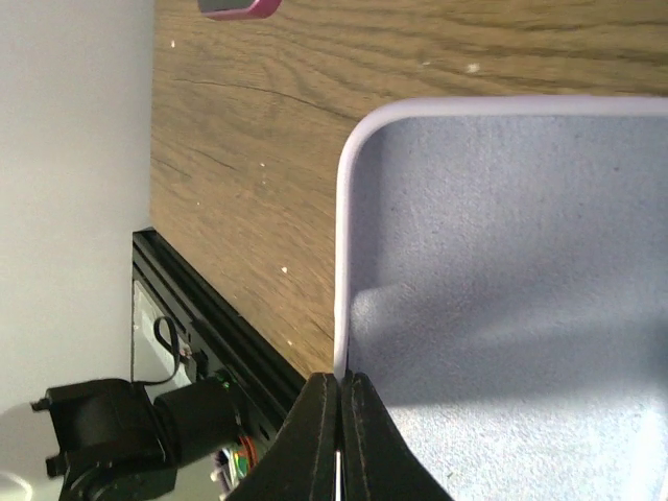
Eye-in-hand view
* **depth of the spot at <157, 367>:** 54.7 centimeters
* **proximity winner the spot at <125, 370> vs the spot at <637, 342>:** the spot at <637, 342>
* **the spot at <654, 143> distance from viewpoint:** 8.2 centimeters
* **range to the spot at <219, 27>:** 32.2 centimeters
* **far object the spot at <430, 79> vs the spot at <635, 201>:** the spot at <430, 79>
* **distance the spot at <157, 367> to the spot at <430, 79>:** 51.5 centimeters
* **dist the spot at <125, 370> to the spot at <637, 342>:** 70.7 centimeters
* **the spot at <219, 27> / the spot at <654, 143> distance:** 32.6 centimeters
